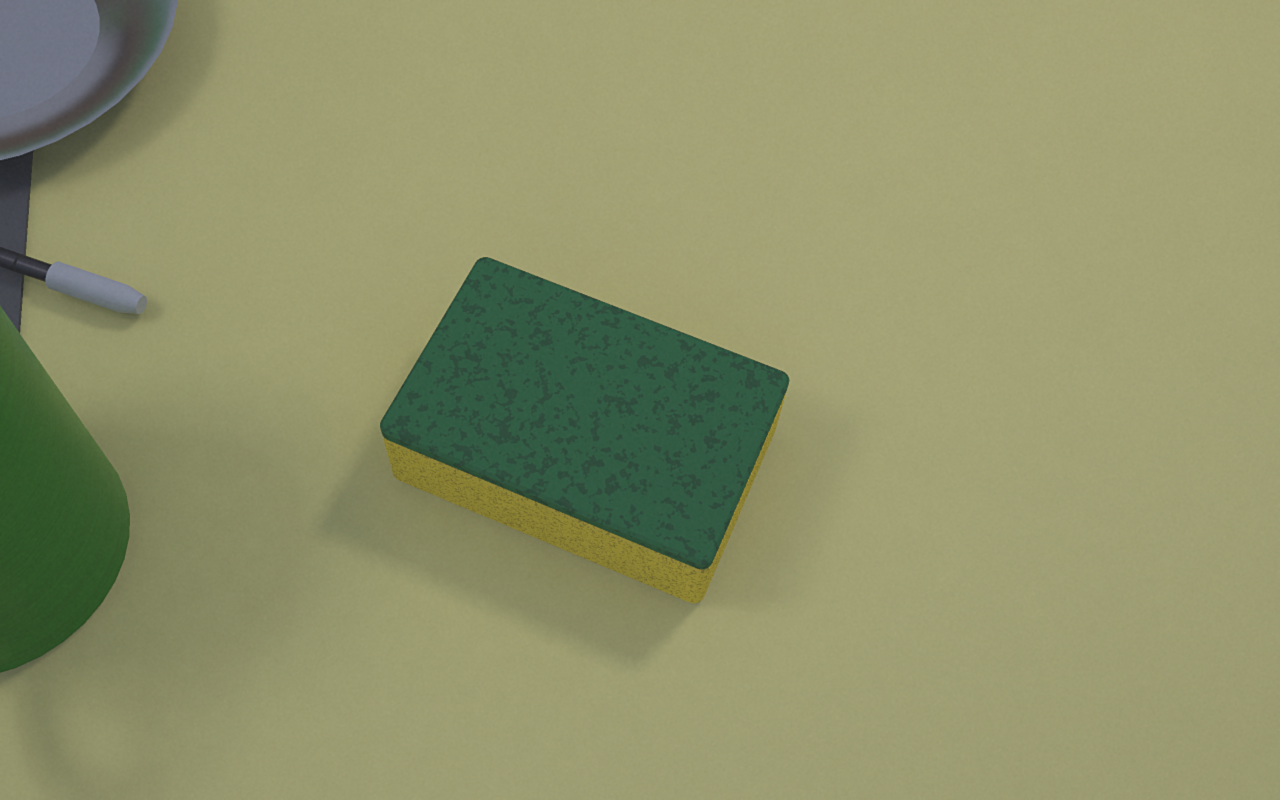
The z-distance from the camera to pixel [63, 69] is 491 mm.
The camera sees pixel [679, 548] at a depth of 380 mm.
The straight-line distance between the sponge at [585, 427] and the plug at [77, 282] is 181 mm.
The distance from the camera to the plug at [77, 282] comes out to 441 mm.
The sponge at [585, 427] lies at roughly 397 mm from the camera.
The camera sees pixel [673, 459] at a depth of 393 mm.
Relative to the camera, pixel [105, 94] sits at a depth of 471 mm.
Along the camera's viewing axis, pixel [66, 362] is 440 mm out.
